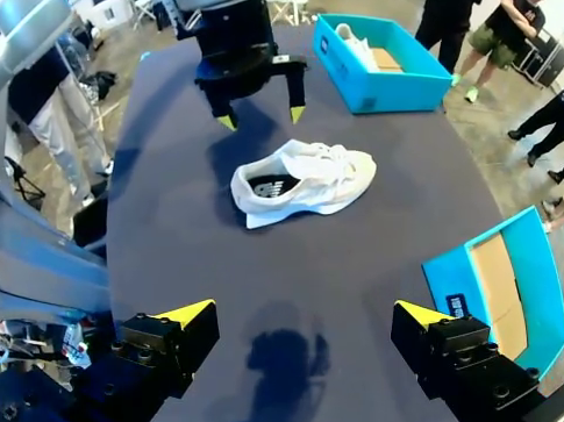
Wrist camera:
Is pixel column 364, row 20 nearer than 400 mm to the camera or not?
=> no
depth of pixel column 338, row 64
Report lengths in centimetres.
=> 57.1 cm
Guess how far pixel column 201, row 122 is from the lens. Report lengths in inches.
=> 22.5 in
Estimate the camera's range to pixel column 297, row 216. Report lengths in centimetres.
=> 47.3 cm
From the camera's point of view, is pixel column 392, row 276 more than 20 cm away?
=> yes
